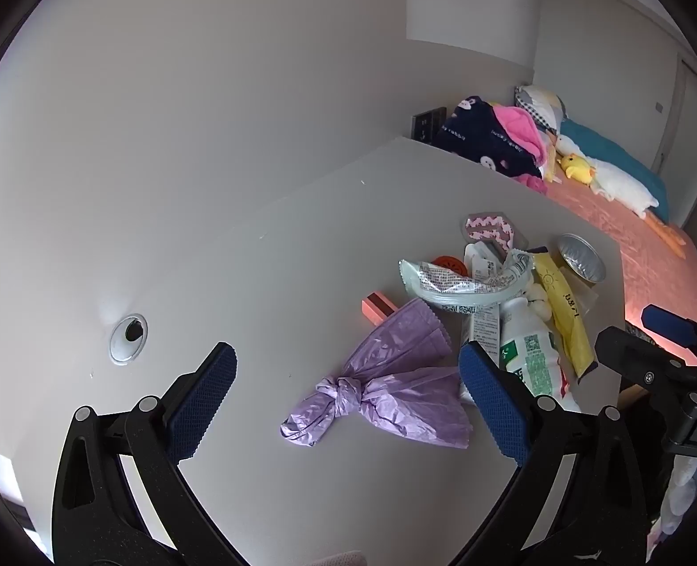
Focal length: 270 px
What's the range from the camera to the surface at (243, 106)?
About 23.9 centimetres.
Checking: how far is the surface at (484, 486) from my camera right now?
It's roughly 14.4 centimetres from the lens.
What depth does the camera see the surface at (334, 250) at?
Approximately 29.8 centimetres.
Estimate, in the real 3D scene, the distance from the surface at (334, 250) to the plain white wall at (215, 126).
My estimate is 19.4 centimetres.
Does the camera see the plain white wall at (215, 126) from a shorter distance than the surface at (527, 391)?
No
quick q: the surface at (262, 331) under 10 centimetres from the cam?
No
